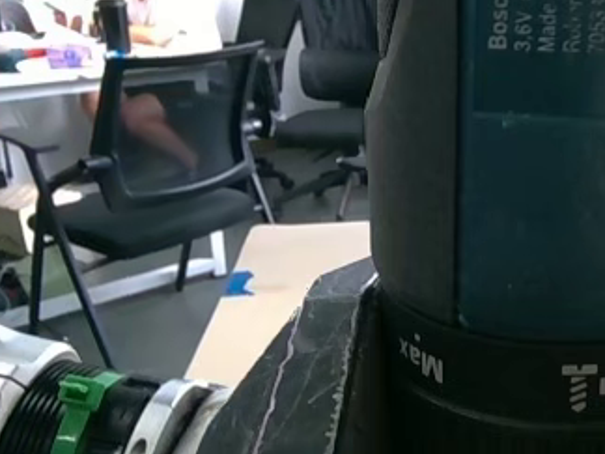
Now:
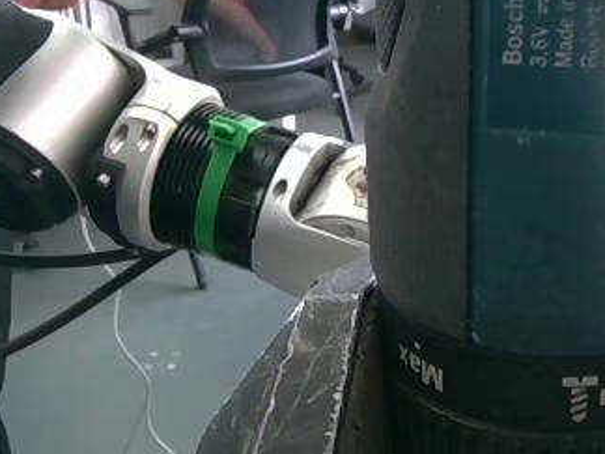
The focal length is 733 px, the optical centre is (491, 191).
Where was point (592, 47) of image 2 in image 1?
moved
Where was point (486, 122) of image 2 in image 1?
moved
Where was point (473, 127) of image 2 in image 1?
moved
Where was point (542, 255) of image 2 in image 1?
moved
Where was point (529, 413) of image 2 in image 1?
on the gripper
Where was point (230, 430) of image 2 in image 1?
on the gripper
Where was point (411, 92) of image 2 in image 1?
on the gripper
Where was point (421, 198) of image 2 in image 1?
on the gripper
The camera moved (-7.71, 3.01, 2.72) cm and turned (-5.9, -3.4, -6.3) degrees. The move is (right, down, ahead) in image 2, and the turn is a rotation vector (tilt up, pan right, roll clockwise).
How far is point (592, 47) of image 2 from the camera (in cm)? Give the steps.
In image 1: it moved, so can't triangulate
Depth by eye ≈ 6.0 cm
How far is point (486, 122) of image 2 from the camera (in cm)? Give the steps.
In image 1: it moved, so can't triangulate
Depth by eye ≈ 6.3 cm
